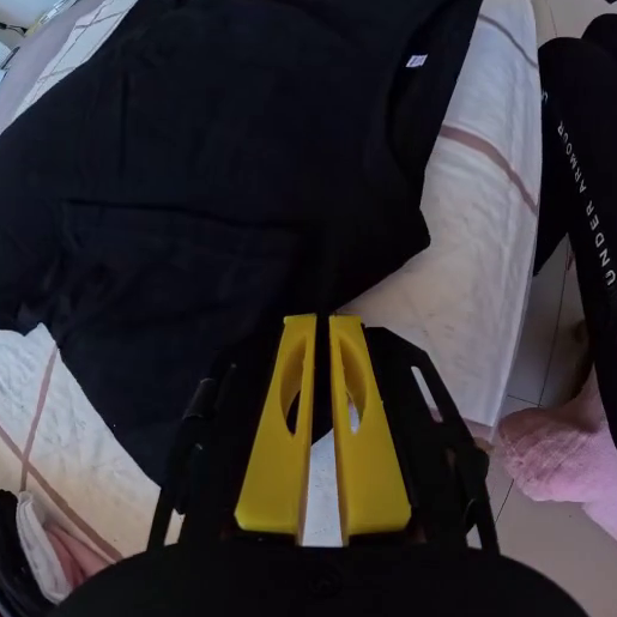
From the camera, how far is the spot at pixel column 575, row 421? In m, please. about 0.337m
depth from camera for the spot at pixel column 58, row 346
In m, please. about 0.251m
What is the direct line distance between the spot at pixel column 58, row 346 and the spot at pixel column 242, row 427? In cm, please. about 27.0cm
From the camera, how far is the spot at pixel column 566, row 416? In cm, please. about 36.2cm
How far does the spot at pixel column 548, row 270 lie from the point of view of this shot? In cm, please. about 67.0cm
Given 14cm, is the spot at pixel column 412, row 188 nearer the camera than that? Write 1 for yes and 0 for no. 0
